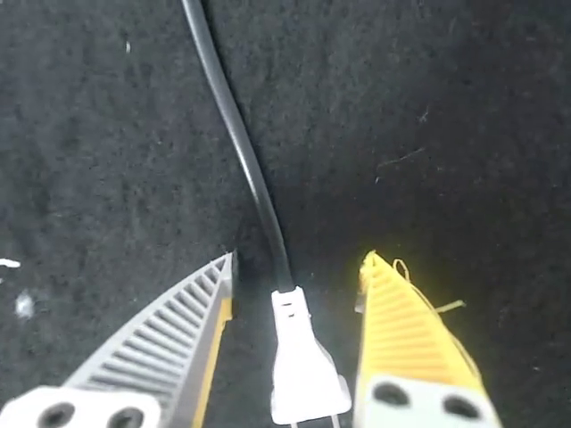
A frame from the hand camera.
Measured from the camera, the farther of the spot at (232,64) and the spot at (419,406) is the spot at (232,64).
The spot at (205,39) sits 117 millimetres from the camera.
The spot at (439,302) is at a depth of 140 millimetres.
